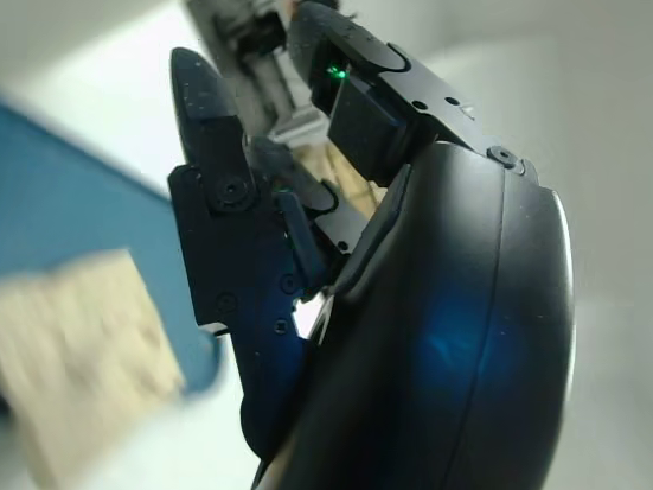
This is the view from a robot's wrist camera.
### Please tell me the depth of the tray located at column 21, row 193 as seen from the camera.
18.8 cm

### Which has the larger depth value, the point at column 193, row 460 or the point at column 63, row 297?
the point at column 193, row 460

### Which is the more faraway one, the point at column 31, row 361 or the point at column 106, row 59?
the point at column 106, row 59

